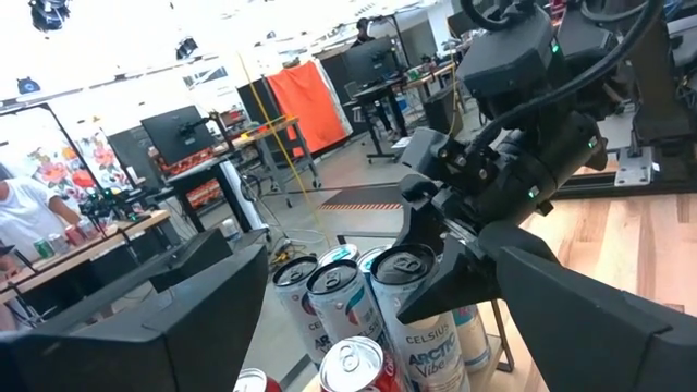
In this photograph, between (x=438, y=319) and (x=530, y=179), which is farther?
(x=438, y=319)

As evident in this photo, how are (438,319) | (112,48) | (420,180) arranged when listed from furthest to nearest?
(112,48), (420,180), (438,319)

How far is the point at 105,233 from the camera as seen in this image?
2438mm

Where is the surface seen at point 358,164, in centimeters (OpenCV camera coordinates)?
(10.4, -48.8, 504.0)

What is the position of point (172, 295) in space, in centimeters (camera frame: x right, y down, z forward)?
(-3.6, 2.0, 7.1)

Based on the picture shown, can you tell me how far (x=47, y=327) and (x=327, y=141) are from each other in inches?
155.45

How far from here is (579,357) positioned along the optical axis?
74mm

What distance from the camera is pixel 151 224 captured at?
2583 mm

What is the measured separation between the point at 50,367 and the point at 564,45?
39.3 cm

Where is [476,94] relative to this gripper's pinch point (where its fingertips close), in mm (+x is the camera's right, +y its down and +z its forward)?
(78, -93, 138)

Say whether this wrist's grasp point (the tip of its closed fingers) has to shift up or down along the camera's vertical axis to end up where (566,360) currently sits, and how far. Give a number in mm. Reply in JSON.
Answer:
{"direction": "down", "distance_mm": 17}

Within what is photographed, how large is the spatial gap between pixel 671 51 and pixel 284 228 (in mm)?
3604

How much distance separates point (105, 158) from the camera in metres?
3.786

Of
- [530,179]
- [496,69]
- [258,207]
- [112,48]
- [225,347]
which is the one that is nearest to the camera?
[225,347]

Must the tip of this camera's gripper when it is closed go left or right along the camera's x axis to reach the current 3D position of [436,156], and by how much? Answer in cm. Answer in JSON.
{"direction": "right", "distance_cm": 4.7}

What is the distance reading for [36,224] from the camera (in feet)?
7.546

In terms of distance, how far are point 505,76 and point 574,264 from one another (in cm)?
41.9

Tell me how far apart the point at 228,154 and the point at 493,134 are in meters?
3.473

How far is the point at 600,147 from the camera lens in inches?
10.67

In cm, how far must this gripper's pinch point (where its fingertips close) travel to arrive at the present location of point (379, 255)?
20.3

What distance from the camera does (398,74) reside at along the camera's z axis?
4414mm

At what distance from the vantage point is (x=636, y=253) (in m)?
0.497

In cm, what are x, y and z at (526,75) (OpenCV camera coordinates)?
(11.1, -7.9, 22.3)

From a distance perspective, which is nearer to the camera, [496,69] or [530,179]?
[496,69]

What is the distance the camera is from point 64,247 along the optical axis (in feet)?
7.631

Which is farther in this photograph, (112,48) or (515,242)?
(112,48)

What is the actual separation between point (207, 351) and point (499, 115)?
24.2 cm
